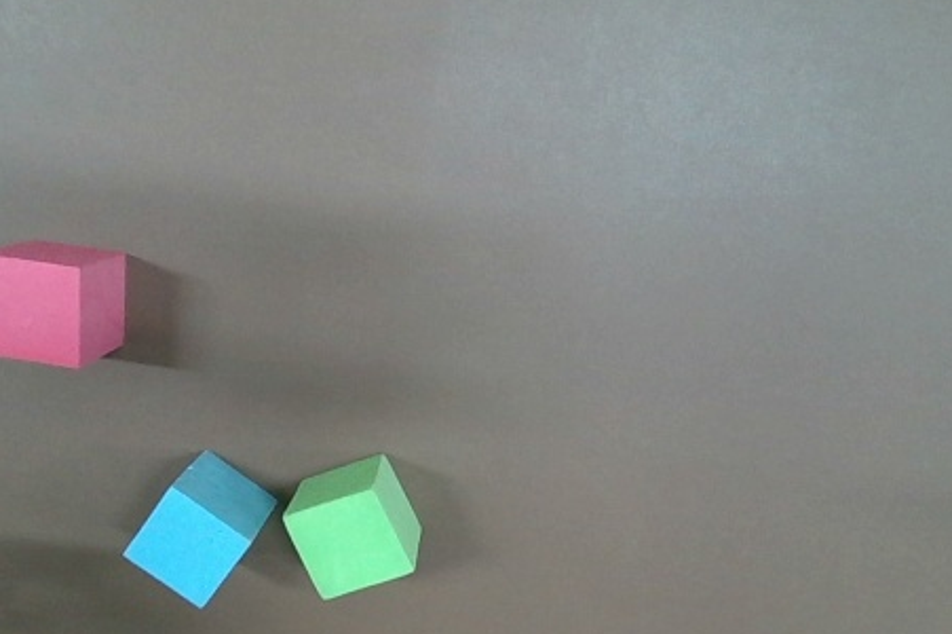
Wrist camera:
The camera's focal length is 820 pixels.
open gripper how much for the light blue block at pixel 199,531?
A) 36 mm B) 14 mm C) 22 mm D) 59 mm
D)
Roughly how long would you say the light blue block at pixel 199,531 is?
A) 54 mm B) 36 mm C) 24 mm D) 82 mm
D)
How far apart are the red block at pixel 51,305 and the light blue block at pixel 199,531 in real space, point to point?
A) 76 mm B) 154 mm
B)
